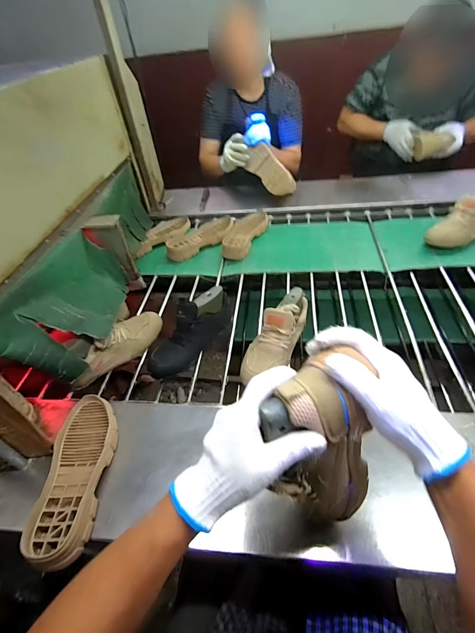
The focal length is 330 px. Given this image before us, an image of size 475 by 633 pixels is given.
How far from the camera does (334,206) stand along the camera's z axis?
4.030ft

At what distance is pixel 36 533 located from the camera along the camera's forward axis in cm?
48.9

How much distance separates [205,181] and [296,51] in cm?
119.2

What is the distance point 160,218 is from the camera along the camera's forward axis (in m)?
1.241

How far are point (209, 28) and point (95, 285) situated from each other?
1072mm

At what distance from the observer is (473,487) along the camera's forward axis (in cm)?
30.6

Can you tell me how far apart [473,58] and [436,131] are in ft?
0.909

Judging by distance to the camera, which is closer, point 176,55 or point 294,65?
point 176,55

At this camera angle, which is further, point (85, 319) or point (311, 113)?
point (311, 113)

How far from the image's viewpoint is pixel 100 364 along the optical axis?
2.393 ft

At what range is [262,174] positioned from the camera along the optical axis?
1.208 meters

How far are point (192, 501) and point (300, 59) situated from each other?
248.3 centimetres

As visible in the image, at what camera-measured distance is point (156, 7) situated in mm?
1053

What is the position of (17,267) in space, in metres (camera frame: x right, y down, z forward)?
(-0.430, -0.096, 0.642)

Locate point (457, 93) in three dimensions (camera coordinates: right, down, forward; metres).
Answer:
(0.867, -0.881, 1.294)

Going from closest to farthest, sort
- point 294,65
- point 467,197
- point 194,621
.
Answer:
point 194,621 → point 467,197 → point 294,65

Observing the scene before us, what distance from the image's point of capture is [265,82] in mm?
1274

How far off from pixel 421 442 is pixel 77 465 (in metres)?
0.540

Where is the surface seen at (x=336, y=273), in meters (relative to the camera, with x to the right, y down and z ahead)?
(0.287, -0.125, 0.952)

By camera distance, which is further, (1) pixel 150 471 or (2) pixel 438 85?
(2) pixel 438 85

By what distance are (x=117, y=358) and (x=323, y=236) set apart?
2.500 ft

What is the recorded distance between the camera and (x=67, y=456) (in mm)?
581

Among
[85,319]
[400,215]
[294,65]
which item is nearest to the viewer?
[85,319]
